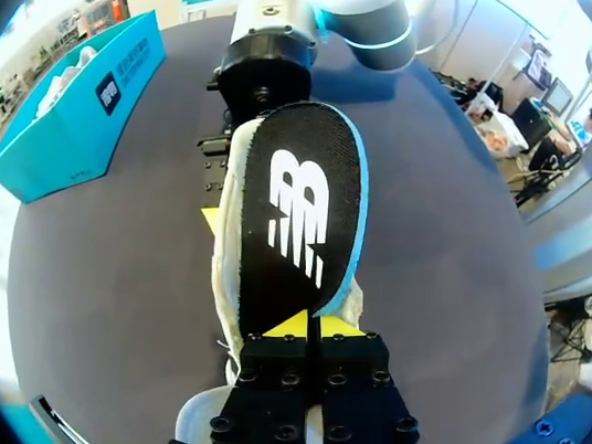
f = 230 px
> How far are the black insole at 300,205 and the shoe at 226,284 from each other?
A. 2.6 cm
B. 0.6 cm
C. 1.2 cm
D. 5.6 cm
D
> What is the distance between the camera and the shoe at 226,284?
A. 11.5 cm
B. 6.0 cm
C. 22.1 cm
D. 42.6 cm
A
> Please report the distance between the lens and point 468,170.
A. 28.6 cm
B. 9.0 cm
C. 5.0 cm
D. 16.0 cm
A
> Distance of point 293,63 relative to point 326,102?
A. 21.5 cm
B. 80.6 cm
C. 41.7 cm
A
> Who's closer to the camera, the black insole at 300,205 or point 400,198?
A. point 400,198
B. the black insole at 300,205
B
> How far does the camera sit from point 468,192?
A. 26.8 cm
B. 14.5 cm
A
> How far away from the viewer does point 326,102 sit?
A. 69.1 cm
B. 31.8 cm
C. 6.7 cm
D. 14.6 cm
B
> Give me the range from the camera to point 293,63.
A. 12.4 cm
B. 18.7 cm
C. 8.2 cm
A
